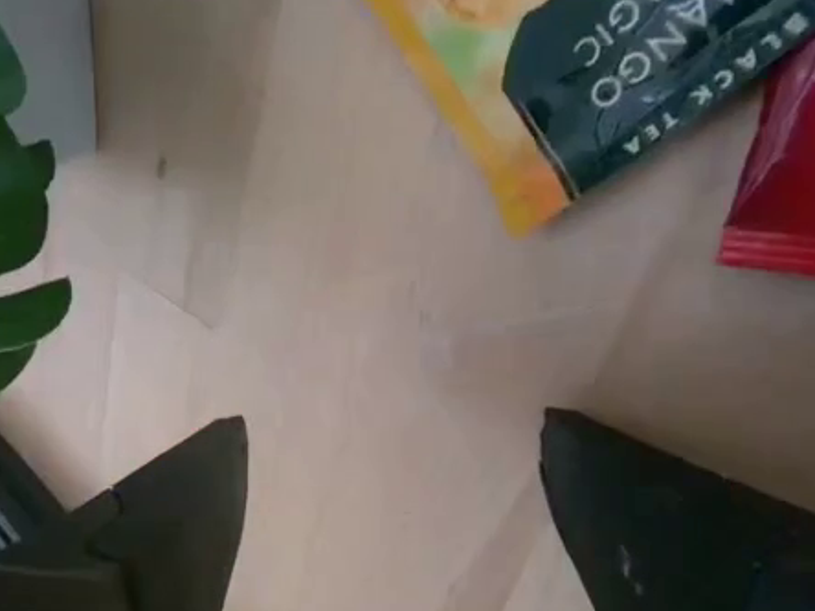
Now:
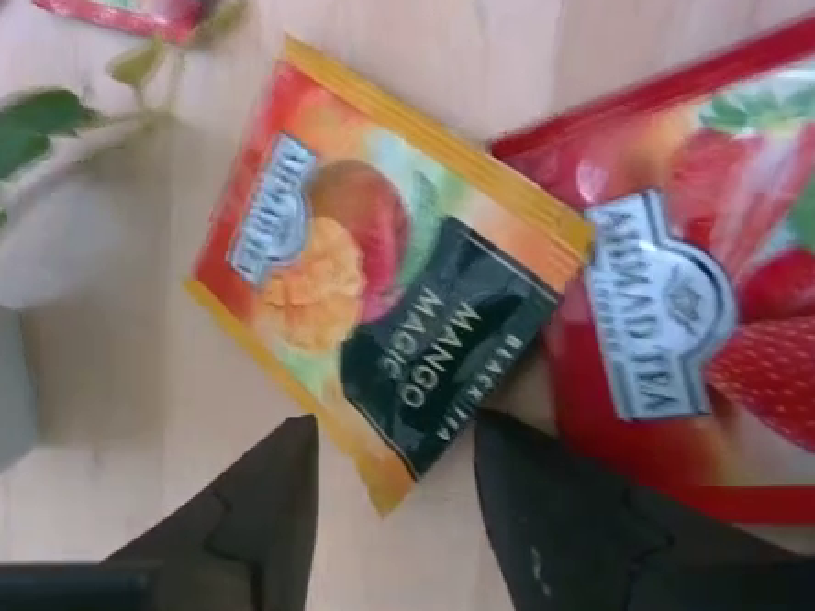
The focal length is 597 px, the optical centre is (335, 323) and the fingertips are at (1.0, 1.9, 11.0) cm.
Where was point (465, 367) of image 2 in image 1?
[697, 61]
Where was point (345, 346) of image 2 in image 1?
[531, 17]
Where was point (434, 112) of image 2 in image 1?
out of view
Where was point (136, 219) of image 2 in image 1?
out of view
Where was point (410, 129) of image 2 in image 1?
out of view
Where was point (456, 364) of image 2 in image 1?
[685, 53]
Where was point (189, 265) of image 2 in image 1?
out of view
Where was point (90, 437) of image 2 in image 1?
[156, 151]
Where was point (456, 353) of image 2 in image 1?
[692, 36]
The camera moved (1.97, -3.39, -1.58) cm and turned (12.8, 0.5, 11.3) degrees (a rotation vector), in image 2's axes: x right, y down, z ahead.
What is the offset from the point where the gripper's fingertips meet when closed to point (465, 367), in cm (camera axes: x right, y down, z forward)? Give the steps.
Match in image 1: (697, 61)
Lens distortion: small
With the camera's turn undone = (697, 61) rotated by (-12.8, -0.5, -11.3) degrees = (621, 150)
Shift in y = 150 - 367 = -217 px
Pixels from centre = 150 - 323 = -173 px
Depth = (focal length · move down - pixels from centre · move ahead) / shift = (597 · (-3.39) - (-173) · (-1.58)) / (-217) = (-2023.83 - 273.34) / (-217) = -2297.17 / (-217) = 10.6 cm
Right of the camera = (x - centre x) · depth / focal length = (465 - 335) · 10.6 / 597 = 2.3 cm
Down from the camera = (y - centre y) · depth / focal length = (367 - 323) · 10.6 / 597 = 0.8 cm
From the fingertips = (right, down, depth) - fingertips = (2.3, 0.8, 10.6) - (1.0, 1.9, 11.0) = (1.3, -1.1, -0.4) cm
Between the fingers? maybe
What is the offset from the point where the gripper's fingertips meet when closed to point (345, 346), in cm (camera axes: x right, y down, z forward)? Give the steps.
Match in image 1: (531, 17)
Lens distortion: small
With the camera's turn undone = (531, 17) rotated by (-12.8, -0.5, -11.3) degrees = (463, 142)
Shift in y = 142 - 346 = -204 px
Pixels from centre = 142 - 323 = -181 px
Depth = (focal length · move down - pixels from centre · move ahead) / shift = (597 · (-3.39) - (-181) · (-1.58)) / (-204) = (-2023.83 - 285.98) / (-204) = -2309.81 / (-204) = 11.3 cm
Right of the camera = (x - centre x) · depth / focal length = (345 - 335) · 11.3 / 597 = 0.2 cm
Down from the camera = (y - centre y) · depth / focal length = (346 - 323) · 11.3 / 597 = 0.4 cm
From the fingertips = (right, down, depth) - fingertips = (0.2, 0.4, 11.3) - (1.0, 1.9, 11.0) = (-0.8, -1.5, 0.3) cm
Between the fingers? maybe
